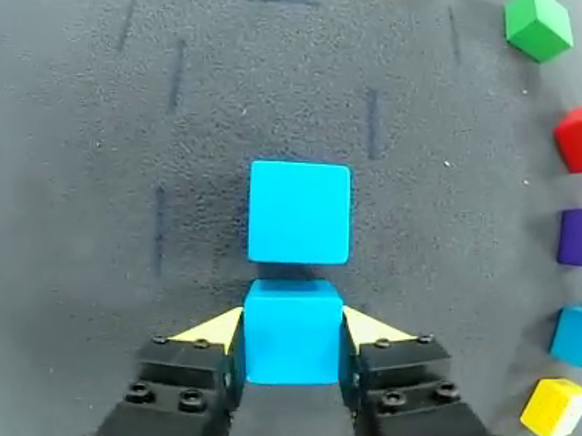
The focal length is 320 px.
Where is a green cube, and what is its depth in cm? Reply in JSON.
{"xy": [538, 20], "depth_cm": 11.1}
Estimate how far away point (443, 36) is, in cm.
13.6
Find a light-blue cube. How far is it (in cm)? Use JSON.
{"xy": [298, 198], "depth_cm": 9.5}
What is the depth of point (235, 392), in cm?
7.8
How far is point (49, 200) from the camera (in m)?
0.117
